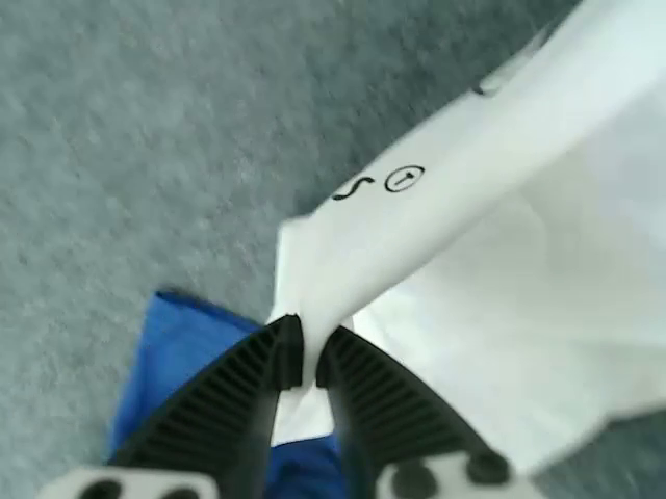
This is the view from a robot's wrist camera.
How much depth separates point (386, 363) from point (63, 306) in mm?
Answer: 144
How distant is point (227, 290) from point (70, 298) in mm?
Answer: 90
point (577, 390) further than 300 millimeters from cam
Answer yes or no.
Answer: no
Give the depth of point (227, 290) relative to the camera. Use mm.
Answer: 230
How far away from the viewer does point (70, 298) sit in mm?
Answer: 250
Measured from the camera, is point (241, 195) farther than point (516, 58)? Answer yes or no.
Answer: yes
